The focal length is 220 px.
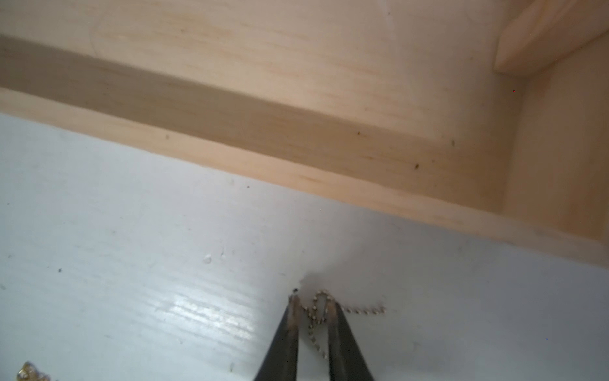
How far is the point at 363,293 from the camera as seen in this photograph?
95mm

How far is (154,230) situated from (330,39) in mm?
107

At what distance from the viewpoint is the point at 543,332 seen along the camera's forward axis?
0.09 m

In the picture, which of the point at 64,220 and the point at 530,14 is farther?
the point at 64,220

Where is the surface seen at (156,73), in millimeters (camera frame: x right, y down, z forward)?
(-63, -46, 94)

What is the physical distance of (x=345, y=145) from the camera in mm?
92

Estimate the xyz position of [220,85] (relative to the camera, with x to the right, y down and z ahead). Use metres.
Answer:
(-0.035, -0.041, 0.093)

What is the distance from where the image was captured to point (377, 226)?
94 mm

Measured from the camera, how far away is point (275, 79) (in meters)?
0.09

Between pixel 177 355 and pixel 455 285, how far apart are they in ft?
0.41

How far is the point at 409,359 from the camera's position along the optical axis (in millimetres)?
94

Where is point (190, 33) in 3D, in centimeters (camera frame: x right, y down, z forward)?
(-4.8, -6.2, 9.4)

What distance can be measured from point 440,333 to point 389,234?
0.148 ft

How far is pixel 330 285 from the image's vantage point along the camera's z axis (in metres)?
0.10

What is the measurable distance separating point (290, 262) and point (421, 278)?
0.06 m

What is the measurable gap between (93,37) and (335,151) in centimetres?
11.3

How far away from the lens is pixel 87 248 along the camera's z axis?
3.88 inches

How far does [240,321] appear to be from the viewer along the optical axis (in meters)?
0.10

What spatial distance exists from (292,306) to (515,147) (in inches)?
4.34
